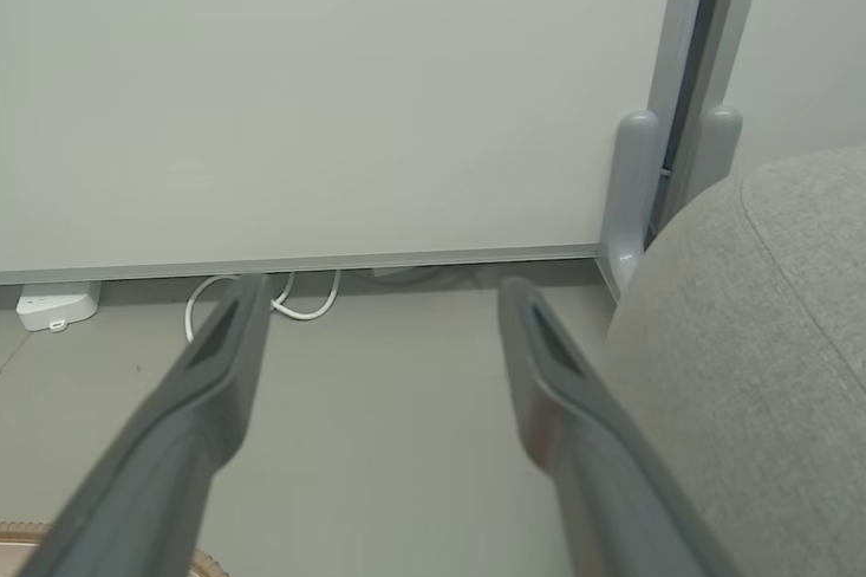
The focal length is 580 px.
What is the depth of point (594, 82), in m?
0.56
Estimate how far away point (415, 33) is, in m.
0.53
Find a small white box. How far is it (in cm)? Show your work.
Location: (54, 305)
Edges: (16, 309), (97, 305)
Span in the image = √((97 - 16)² + (309 - 305)²) = 81 px
True span ≈ 10.0 cm
Distance = focal length × true span / span in the image = 580 × 10.0 / 81 = 71.6 cm
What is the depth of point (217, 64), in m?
0.56
